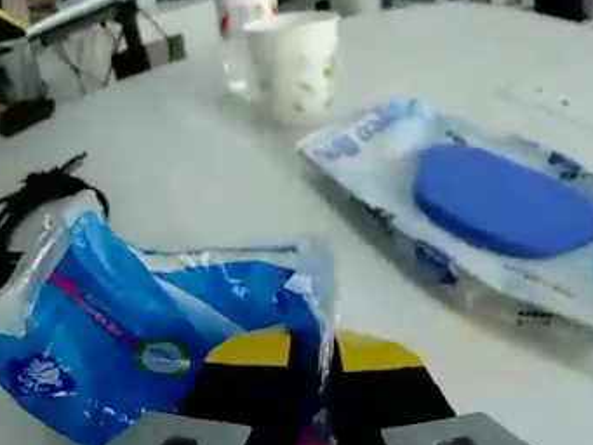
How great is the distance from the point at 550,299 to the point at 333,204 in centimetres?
11.9

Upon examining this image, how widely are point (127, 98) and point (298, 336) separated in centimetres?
42.1

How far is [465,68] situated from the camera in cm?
34.6

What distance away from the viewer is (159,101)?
37.7 cm

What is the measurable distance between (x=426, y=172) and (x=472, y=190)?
1.05 inches

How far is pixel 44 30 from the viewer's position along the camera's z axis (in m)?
0.377

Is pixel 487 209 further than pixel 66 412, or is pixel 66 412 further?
pixel 487 209

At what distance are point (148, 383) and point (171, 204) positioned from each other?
0.124 m

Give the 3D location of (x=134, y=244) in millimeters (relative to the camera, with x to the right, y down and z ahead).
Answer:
(-88, 14, 189)

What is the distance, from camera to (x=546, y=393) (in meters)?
0.095

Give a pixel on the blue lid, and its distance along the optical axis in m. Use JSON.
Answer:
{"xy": [501, 214], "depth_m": 0.147}

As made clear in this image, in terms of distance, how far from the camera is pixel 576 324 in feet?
0.324

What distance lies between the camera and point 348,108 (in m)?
0.291

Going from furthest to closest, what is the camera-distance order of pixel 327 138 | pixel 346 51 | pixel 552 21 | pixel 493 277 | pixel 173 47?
pixel 173 47, pixel 552 21, pixel 346 51, pixel 327 138, pixel 493 277

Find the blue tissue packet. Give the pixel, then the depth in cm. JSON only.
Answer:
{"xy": [159, 341], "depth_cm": 12.1}

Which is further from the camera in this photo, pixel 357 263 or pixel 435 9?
pixel 435 9

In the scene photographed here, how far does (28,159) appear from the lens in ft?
1.033

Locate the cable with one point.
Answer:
(25, 207)

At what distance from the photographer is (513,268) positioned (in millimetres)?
128

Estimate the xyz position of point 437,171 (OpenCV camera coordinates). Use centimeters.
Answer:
(7.3, -2.5, 18.1)
